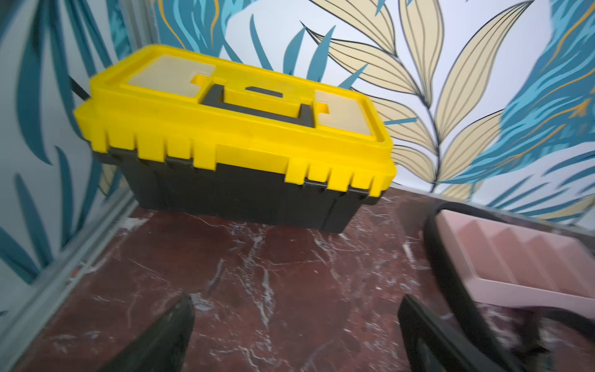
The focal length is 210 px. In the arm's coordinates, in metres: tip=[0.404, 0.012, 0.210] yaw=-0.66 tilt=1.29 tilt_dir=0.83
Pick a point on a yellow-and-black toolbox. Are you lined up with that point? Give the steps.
Yellow-and-black toolbox: pixel (235, 138)
Where the gripper would land if lowered straight down: (250, 370)
Gap right in the image ≈ -0.059 m
Gap up in the image ≈ 0.158 m
Image right, in the arm's axes = (cos(yaw), sin(yaw)) = (cos(-0.66), sin(-0.66)) = (0.790, -0.613)
Image up, in the arm's axes = (-sin(yaw), cos(yaw)) = (0.613, 0.790)
Move = gap right * image right + gap up * image up = -0.059 * (0.790, -0.613) + 0.158 * (0.613, 0.790) = (0.050, 0.161) m
New position = tip + move = (0.404, 0.012) + (0.050, 0.161) = (0.454, 0.173) m
Length of the move = sqrt(0.050^2 + 0.161^2) = 0.169 m
Lined up (within 0.02 m)? 0.169 >= 0.02, so no
